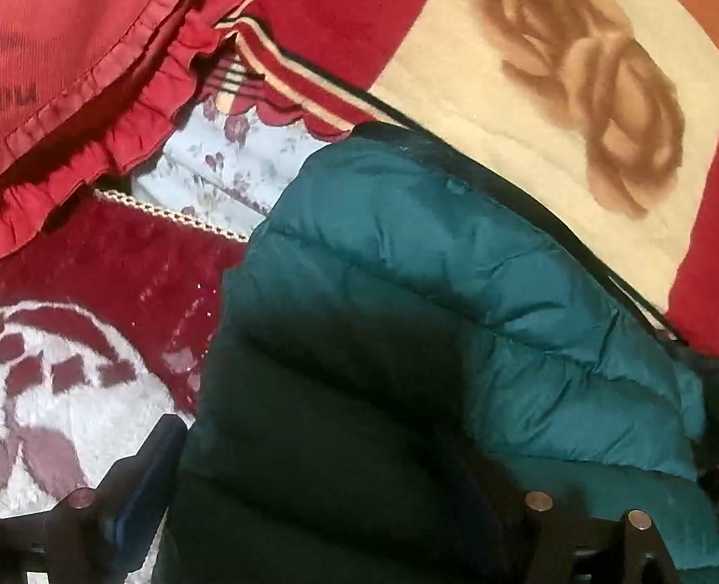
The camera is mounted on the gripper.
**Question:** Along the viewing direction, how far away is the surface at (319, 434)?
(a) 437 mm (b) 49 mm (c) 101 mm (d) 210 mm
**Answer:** c

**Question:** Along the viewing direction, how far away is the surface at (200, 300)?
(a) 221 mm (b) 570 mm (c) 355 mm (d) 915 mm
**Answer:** a

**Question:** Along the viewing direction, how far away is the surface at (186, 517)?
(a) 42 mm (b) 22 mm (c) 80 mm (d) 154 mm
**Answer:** c

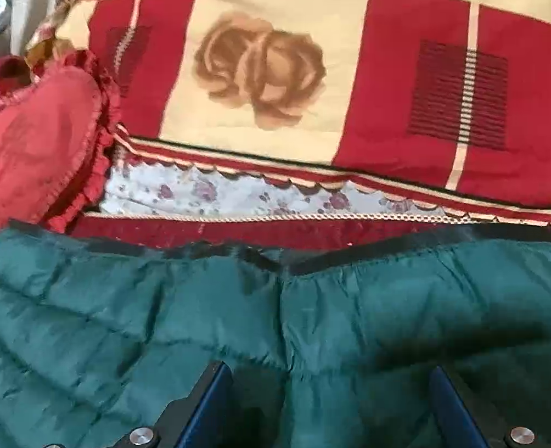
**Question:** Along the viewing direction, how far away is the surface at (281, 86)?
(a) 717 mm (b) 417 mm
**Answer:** b

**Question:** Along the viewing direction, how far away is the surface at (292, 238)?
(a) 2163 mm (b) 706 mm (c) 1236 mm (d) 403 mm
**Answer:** d

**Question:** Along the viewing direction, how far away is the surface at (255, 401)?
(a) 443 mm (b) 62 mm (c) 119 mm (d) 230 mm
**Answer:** c

